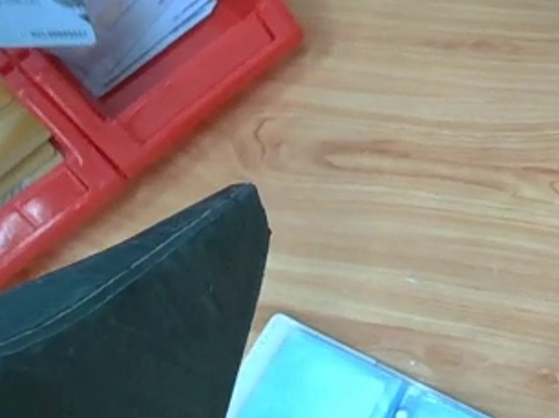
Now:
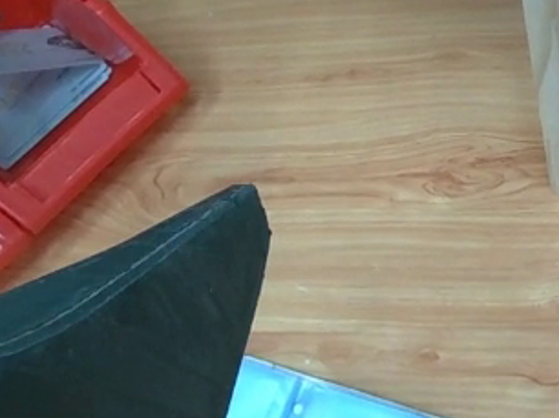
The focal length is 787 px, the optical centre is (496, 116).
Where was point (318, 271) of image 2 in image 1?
[430, 263]
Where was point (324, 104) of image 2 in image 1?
[445, 75]
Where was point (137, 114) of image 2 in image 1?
[248, 60]
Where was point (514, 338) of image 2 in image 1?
out of view
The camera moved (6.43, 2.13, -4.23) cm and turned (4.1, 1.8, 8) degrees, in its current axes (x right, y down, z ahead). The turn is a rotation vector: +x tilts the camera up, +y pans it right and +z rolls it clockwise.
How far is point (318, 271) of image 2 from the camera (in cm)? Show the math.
Same point in image 1: (430, 263)
Lens distortion: small
Corrected for the turn = (430, 263) rotated by (-4.1, -1.8, -8) degrees = (429, 332)
Disparity in x = 429 - 318 = 111 px
Pixels from centre = 429 - 496 = -67 px
Depth = (focal length * move right - pixels from centre * move ahead) / disparity = (787 * 6.43 - (-67) * (-4.23)) / 111 = (5060.41 - 283.41) / 111 = 4777 / 111 = 43.0 cm
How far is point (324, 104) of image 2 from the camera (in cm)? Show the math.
Same point in image 1: (445, 75)
Lens distortion: small
Corrected for the turn = (445, 75) rotated by (-4.1, -1.8, -8) degrees = (419, 140)
Disparity in x = 419 - 324 = 95 px
Pixels from centre = 419 - 496 = -77 px
Depth = (focal length * move right - pixels from centre * move ahead) / disparity = (787 * 6.43 - (-77) * (-4.23)) / 95 = (5060.41 - 325.71) / 95 = 4734.7 / 95 = 49.8 cm
